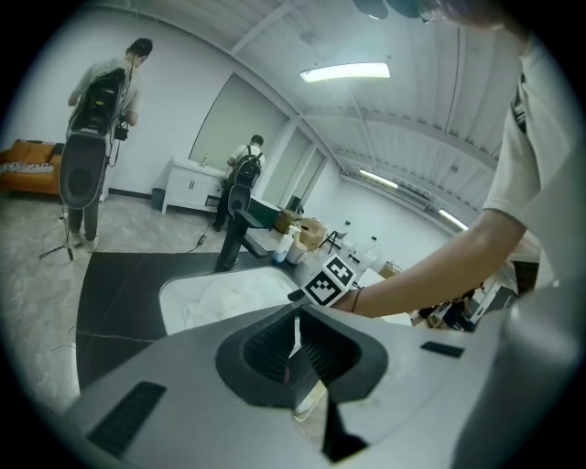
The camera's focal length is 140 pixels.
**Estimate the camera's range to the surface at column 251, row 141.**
176.7 cm.

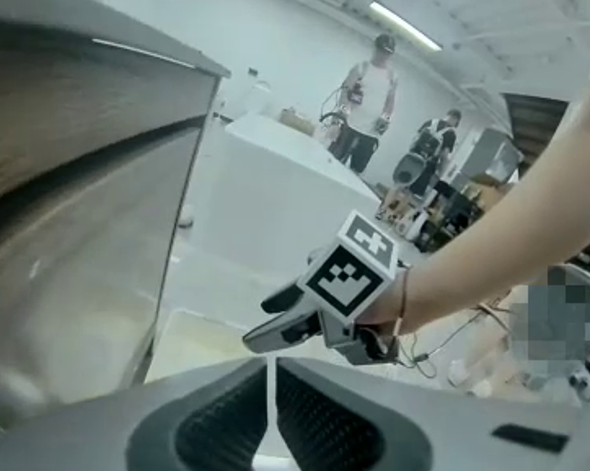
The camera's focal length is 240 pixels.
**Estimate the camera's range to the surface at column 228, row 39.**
344.6 cm.

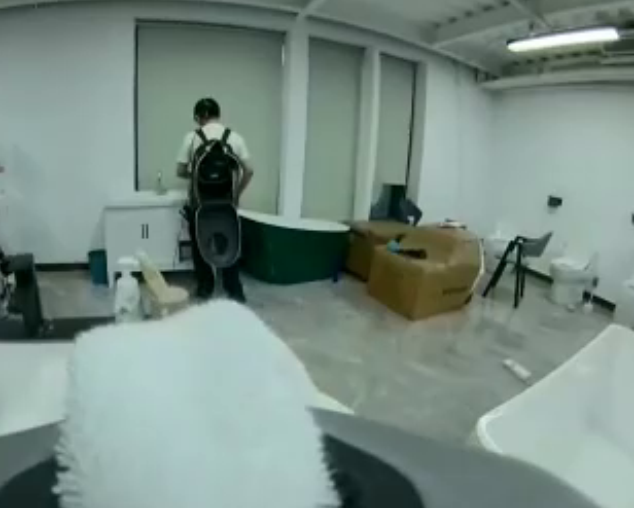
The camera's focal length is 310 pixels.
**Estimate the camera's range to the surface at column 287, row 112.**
315.1 cm.

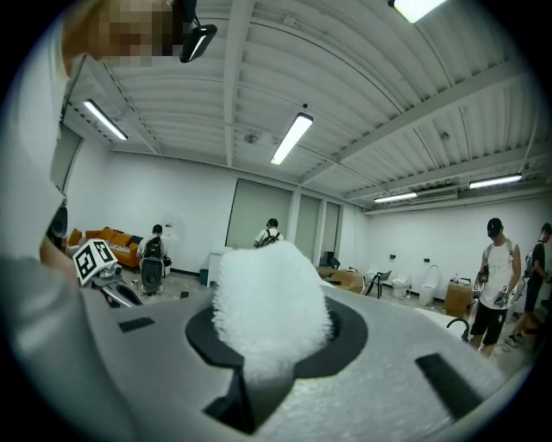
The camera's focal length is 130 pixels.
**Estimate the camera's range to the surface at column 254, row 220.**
335.4 cm.

